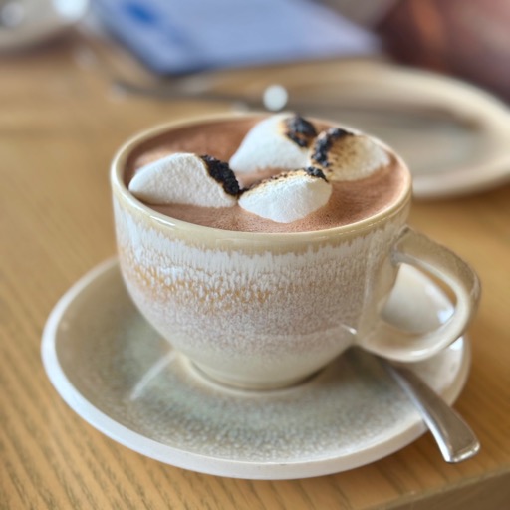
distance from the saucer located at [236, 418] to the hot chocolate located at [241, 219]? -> 70 millimeters
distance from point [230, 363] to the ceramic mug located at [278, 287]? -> 40 millimeters
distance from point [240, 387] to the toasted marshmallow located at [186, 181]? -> 79 millimeters
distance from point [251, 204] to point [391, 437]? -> 89 millimeters
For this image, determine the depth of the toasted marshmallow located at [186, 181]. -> 370 millimeters
